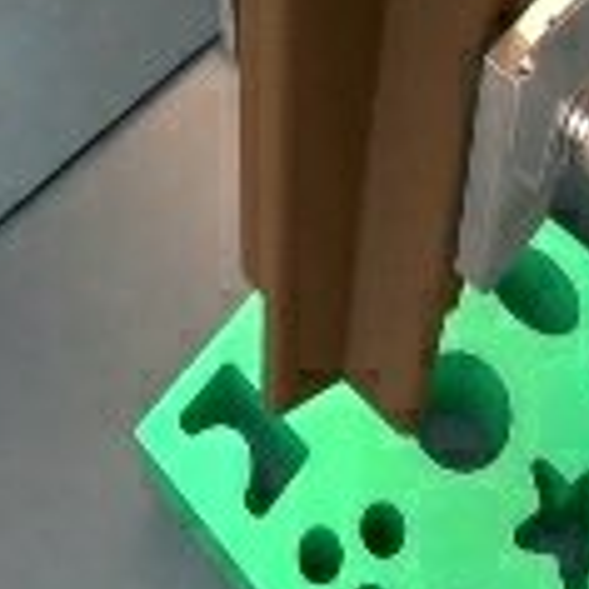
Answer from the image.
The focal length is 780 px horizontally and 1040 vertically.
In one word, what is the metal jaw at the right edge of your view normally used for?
Gripping

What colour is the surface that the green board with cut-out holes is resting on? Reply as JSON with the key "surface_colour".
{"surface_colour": "grey"}

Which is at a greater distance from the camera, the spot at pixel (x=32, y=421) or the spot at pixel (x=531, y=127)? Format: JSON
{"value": "spot at pixel (x=32, y=421)"}

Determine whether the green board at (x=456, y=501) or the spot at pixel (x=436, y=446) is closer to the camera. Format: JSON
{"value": "green board at (x=456, y=501)"}

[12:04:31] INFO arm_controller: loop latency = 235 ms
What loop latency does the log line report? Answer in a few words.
235 ms

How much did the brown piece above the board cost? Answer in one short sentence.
I can't tell its price from the photo.

